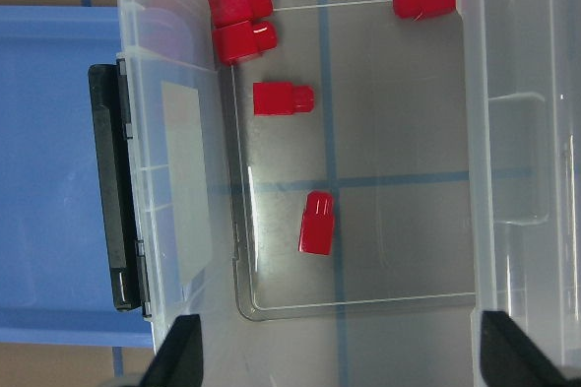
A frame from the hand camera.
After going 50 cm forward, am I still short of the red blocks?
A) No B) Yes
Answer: A
